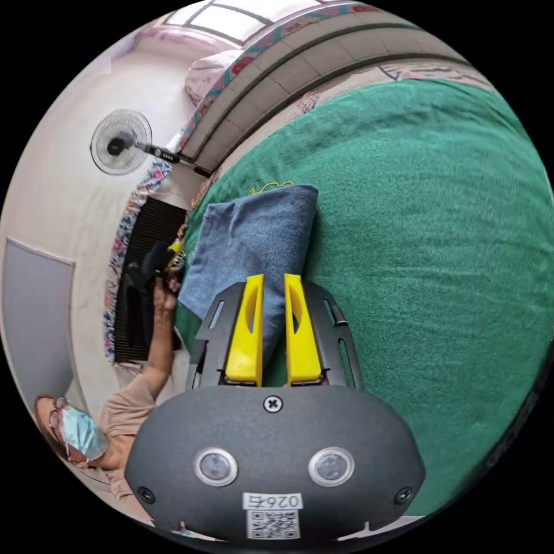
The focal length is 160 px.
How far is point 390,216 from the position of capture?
6.75 inches

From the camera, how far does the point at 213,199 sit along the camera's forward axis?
0.745 meters

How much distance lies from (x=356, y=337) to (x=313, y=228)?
0.180m

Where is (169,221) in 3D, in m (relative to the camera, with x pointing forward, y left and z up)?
(1.304, 1.056, 0.573)

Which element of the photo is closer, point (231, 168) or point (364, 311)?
point (364, 311)

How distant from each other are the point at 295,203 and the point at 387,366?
0.816 feet

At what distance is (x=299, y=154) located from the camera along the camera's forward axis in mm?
333

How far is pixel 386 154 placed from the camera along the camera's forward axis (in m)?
0.177

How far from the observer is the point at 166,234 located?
128.7 centimetres

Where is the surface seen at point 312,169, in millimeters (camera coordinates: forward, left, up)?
(291, -71, 233)

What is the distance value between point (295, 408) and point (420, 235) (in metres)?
0.214

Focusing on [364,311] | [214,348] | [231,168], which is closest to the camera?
[214,348]

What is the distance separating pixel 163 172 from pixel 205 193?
93.2 centimetres

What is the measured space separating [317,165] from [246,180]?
1.042 ft

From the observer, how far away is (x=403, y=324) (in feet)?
0.478

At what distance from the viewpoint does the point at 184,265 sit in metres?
0.929

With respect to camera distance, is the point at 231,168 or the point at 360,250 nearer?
the point at 360,250

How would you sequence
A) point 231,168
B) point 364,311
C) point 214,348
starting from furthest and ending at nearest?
point 231,168, point 364,311, point 214,348

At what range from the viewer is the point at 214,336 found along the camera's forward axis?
7.4 cm

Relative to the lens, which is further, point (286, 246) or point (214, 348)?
point (286, 246)

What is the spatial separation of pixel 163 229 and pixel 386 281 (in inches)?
67.42

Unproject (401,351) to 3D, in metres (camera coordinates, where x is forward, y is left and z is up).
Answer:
(0.140, -0.136, -0.078)

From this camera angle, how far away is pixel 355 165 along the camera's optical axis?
8.54 inches
